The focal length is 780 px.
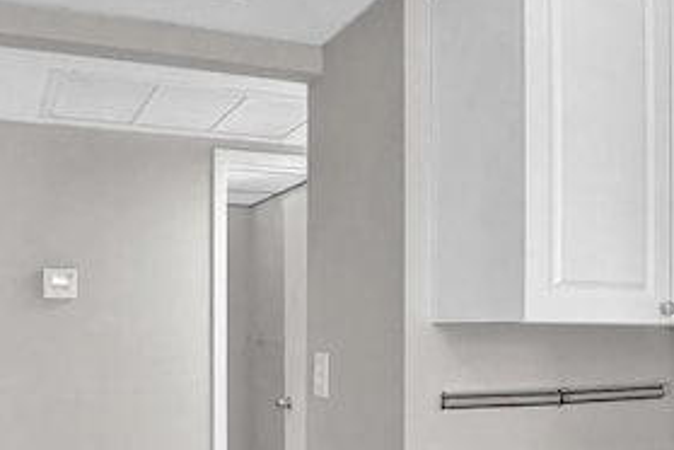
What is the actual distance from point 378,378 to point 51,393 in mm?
1596

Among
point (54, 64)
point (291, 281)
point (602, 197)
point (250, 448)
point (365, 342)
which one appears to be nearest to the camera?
point (602, 197)

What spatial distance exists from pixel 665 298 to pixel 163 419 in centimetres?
210

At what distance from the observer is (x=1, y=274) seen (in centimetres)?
293

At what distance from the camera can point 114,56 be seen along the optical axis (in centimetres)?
213

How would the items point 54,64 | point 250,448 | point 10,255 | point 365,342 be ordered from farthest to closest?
point 250,448, point 10,255, point 54,64, point 365,342

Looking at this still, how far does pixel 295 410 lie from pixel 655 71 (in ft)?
8.88

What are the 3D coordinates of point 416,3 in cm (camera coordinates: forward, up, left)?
(199, 53, -19)

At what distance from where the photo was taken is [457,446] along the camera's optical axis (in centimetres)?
188

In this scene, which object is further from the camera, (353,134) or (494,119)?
(353,134)

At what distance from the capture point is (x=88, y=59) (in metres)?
2.36

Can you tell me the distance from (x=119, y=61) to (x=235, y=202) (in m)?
2.55

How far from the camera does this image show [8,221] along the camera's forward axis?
2.97 m

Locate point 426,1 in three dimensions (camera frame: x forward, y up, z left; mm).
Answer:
(2002, 536, -215)

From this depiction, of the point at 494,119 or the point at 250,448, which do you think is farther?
the point at 250,448

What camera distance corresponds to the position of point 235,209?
200 inches

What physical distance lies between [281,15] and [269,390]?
298 cm

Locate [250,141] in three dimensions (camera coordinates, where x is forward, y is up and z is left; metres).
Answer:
(3.43, 0.35, 0.38)

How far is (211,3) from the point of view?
2025mm

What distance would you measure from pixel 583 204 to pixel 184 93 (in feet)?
5.07

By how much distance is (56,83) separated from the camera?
2.63 meters

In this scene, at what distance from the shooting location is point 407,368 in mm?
1850

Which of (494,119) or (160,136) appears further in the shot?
(160,136)
